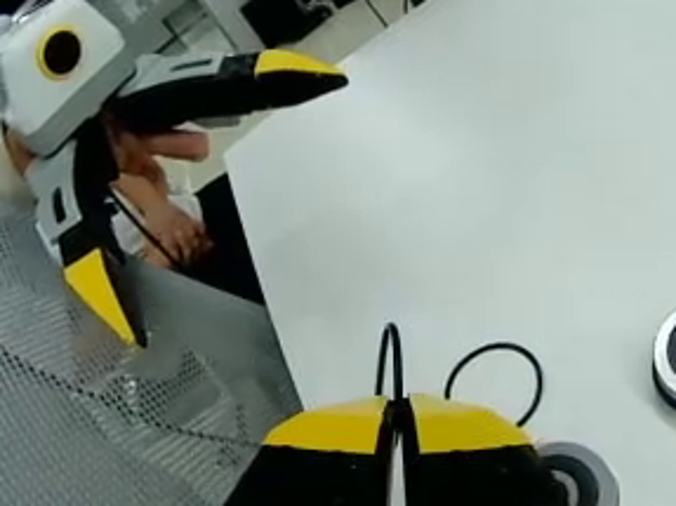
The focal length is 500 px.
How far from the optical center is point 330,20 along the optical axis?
3566mm

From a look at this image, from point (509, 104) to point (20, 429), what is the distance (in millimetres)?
343

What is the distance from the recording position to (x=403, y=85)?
0.416 metres

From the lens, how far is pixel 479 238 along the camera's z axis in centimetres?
25.4

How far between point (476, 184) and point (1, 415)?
0.917ft

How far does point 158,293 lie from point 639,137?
287mm

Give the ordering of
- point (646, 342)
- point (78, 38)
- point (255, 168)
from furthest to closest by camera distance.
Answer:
point (255, 168)
point (78, 38)
point (646, 342)

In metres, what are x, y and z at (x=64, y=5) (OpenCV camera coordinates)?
(-0.145, -0.119, 0.205)

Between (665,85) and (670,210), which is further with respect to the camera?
(665,85)

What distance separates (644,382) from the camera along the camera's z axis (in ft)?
0.512

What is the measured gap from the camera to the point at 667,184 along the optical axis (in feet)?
0.650

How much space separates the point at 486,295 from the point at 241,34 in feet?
12.885

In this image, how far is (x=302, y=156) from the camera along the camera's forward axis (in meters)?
0.436

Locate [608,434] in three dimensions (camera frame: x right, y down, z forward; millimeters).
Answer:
(94, 70, 153)

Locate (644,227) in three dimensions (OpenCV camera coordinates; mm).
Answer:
(137, -7, 195)

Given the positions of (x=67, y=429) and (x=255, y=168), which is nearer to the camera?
(x=67, y=429)

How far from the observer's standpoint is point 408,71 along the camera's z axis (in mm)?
430

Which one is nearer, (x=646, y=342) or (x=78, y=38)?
(x=646, y=342)

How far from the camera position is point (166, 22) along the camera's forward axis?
194.23 inches

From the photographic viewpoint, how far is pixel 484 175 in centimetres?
28.3

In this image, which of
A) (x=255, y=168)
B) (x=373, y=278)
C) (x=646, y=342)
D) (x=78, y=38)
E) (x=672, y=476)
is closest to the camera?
(x=672, y=476)

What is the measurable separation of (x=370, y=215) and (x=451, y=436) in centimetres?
23.6

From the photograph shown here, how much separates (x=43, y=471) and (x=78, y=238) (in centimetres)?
10.8
